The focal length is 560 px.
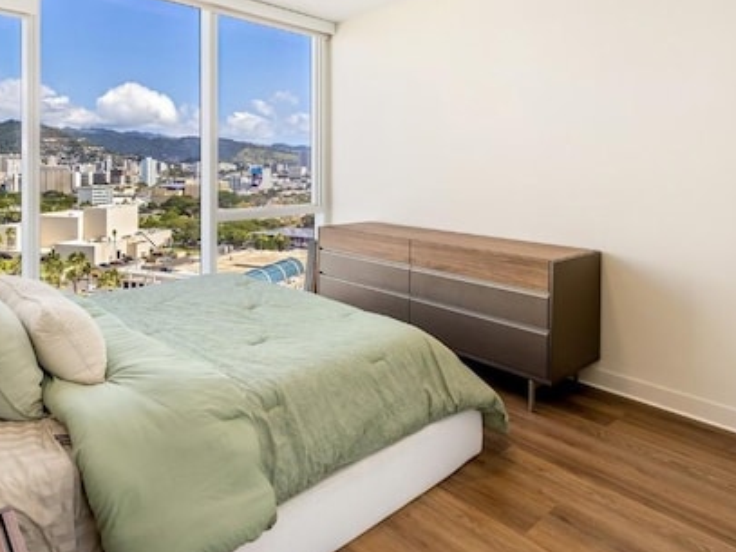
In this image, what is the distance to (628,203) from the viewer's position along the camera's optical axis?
10.4 ft

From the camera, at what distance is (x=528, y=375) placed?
120 inches

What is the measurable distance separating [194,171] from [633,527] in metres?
3.35

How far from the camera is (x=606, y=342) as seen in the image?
11.0 feet

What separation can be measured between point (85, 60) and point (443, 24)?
242cm

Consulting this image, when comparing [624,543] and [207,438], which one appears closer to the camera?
[207,438]

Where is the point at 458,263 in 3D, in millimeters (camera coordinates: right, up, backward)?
(514, 82, -3308)

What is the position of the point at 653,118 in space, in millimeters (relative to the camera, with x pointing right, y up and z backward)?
(1490, 837, -3031)

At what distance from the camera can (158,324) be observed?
237cm

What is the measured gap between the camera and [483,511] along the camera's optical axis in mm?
2200

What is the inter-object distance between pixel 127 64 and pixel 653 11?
3.16 meters

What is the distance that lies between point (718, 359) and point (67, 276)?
371cm

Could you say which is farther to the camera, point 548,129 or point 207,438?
point 548,129

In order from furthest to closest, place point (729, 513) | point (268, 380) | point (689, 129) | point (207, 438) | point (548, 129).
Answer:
point (548, 129) → point (689, 129) → point (729, 513) → point (268, 380) → point (207, 438)

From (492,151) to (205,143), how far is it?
2047 millimetres

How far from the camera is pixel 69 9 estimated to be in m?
3.21

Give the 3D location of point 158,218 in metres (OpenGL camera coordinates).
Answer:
(-1.53, 0.42, -3.90)

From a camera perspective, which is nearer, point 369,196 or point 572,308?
point 572,308

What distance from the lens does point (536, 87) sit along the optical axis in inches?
136

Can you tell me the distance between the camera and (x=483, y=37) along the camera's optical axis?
3662mm

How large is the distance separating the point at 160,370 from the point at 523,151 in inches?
106

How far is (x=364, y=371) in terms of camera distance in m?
2.09

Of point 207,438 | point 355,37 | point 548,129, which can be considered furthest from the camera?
point 355,37
